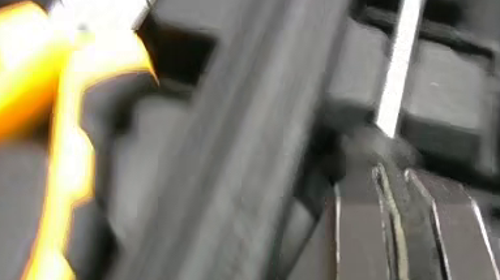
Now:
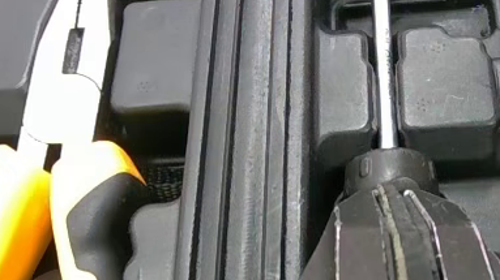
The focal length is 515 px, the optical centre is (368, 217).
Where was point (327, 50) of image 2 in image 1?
[353, 34]
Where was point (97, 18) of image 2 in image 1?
out of view
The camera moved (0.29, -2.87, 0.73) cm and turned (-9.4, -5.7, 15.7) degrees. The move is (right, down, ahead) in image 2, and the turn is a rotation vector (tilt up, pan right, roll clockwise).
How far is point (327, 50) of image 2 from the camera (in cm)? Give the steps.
In image 1: (353, 34)
Lens distortion: small
Corrected for the turn = (353, 34) rotated by (9.4, 5.7, -15.7) degrees = (340, -61)
Shift in y = -61 - 50 = -111 px
Pixels from centre = -61 - 217 = -278 px
Depth = (focal length * move down - pixels from centre * move ahead) / shift = (515 * (-2.87) - (-278) * 0.73) / (-111) = (-1478.05 - (-202.94)) / (-111) = -1275.11 / (-111) = 11.5 cm
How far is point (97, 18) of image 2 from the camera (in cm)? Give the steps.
In image 1: out of view, so can't triangulate
Depth ≈ 12.3 cm
